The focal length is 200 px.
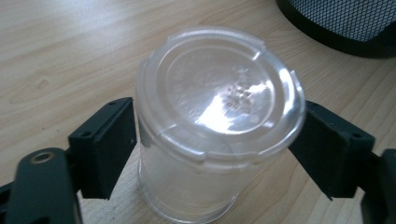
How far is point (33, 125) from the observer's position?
14.0cm

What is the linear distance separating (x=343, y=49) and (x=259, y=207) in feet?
0.650

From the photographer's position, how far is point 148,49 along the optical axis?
190mm

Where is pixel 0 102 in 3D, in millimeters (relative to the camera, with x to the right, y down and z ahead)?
(-144, -7, 147)

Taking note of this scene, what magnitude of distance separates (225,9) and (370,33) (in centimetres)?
15.5

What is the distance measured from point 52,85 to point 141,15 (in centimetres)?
11.2

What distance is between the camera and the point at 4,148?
0.131 meters

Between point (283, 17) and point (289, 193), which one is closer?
point (289, 193)

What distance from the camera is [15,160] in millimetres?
128

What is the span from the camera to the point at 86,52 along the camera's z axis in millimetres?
180

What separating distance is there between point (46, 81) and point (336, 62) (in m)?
0.274

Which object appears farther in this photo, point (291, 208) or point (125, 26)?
point (125, 26)

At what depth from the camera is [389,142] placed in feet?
0.550

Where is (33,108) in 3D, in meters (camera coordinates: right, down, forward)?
(-0.120, -0.003, 0.147)

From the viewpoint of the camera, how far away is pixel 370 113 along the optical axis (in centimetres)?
18.2

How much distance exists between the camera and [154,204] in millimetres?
124

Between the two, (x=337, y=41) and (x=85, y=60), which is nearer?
(x=85, y=60)
